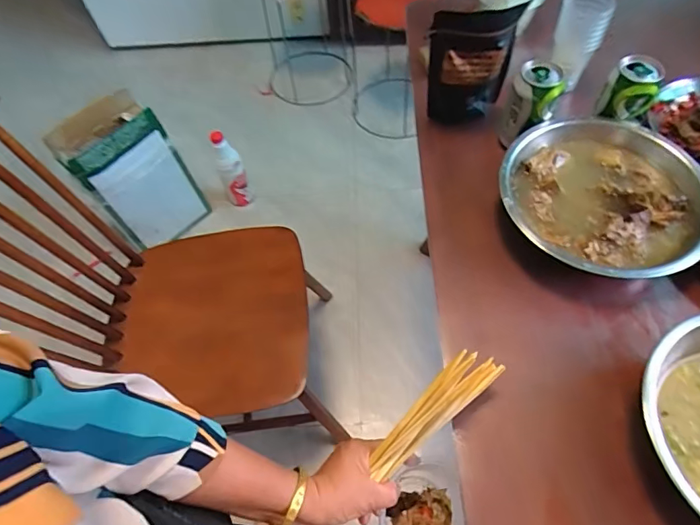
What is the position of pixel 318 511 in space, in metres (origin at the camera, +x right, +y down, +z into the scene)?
(-0.029, 0.225, 0.403)

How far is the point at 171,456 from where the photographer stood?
13.54 inches

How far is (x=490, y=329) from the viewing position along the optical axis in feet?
1.72

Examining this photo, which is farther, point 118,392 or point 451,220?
point 451,220

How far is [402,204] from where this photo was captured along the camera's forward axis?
5.254ft

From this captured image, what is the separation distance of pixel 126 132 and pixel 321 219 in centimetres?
66.8

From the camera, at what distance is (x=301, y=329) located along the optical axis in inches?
35.43

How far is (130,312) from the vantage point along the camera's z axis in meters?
0.95

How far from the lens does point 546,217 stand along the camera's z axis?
55.2 cm

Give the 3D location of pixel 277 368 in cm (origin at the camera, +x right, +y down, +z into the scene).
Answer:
(-13.8, 20.3, 86.1)

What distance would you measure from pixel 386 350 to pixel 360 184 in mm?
640

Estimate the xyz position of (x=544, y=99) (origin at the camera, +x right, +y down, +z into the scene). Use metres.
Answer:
(0.252, -0.210, 0.573)

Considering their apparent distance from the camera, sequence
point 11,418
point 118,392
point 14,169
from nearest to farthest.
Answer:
point 11,418 → point 118,392 → point 14,169

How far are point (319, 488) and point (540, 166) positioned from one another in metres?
0.47

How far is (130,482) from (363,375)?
97.4cm

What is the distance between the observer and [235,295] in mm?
971

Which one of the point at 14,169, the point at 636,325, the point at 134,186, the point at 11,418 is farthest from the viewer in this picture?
the point at 134,186

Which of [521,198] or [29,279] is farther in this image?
[29,279]

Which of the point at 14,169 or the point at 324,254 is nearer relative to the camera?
the point at 14,169

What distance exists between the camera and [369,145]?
5.555ft

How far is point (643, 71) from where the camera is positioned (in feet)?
1.85

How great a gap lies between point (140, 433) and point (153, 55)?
6.937 ft

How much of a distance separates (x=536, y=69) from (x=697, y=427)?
17.93 inches
